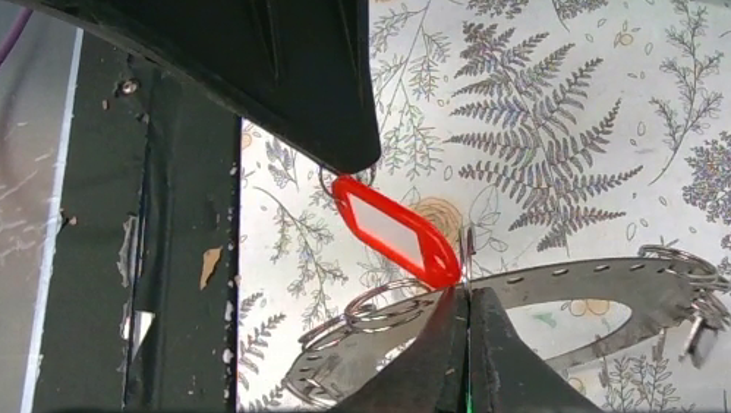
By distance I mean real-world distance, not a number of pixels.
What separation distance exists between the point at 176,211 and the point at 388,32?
0.17m

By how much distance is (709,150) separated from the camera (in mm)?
310

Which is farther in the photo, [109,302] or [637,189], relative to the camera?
[109,302]

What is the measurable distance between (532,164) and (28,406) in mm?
318

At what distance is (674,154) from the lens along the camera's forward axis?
1.036ft

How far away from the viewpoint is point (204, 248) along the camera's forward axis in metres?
0.39

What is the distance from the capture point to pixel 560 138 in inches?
13.47

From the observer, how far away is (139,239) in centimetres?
41.1

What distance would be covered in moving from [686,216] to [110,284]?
0.33 m

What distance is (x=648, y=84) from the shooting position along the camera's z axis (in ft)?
1.10

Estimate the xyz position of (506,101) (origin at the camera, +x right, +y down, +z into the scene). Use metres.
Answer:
(0.082, -0.061, 0.362)

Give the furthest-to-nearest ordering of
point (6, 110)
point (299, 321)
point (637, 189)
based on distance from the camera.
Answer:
point (6, 110)
point (299, 321)
point (637, 189)

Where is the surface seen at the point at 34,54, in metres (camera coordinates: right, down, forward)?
(-0.235, -0.109, 0.506)

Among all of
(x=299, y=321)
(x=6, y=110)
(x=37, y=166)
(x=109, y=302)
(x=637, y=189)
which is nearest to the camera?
(x=637, y=189)

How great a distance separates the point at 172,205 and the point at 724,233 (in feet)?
1.05

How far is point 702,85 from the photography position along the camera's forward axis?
1.064 feet

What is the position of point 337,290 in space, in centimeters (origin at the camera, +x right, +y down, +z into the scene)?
(-1.4, 4.6, 35.5)

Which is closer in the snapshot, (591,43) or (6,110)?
(591,43)

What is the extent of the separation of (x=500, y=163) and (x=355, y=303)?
111 mm

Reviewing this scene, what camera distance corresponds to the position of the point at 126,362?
38.0cm

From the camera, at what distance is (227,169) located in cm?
41.0

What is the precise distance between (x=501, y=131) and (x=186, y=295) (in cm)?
20.5

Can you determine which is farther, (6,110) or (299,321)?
(6,110)
